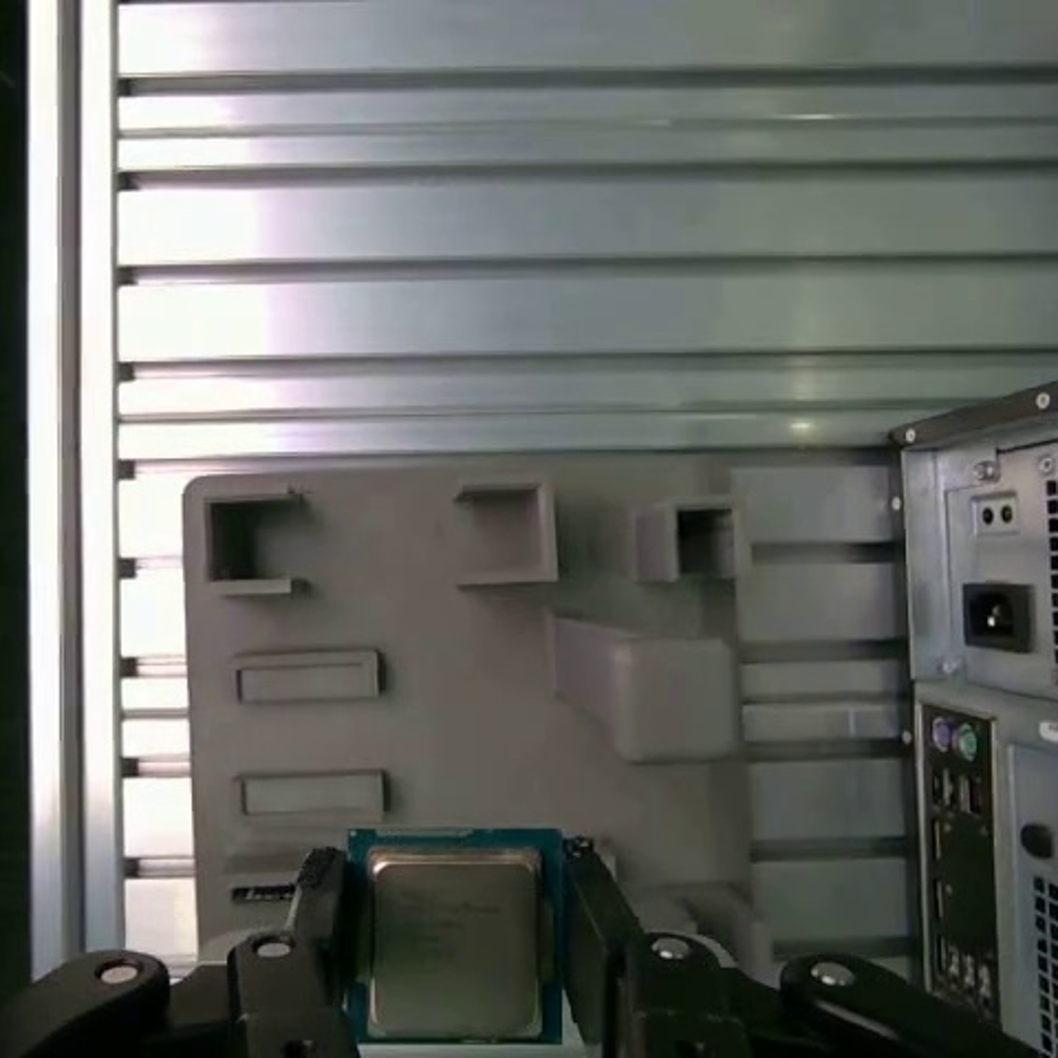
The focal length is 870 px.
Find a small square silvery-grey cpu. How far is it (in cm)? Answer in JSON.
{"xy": [455, 968], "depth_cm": 14.2}
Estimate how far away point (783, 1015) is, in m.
0.103
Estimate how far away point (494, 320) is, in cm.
35.6
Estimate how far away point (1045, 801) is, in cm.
27.1
